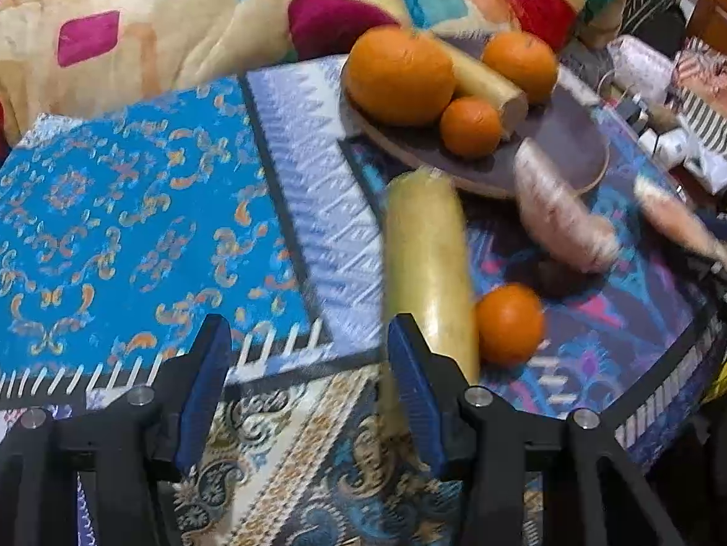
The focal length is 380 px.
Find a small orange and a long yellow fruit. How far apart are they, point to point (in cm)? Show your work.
Small orange: pixel (511, 323), depth ≈ 12.7 cm
Long yellow fruit: pixel (425, 274), depth ≈ 13.7 cm
Difference across the image ≈ 3.9 cm
Depth difference = 13.7 − 12.7 = 1.0 cm
Total distance = √(difference across the image² + depth difference²) = √(3.9² + 1.0²) = 4.0 cm
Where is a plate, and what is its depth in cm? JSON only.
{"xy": [570, 137], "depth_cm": 22.3}
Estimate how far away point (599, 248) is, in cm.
13.8
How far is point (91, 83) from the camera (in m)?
0.384
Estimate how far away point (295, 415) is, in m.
0.133
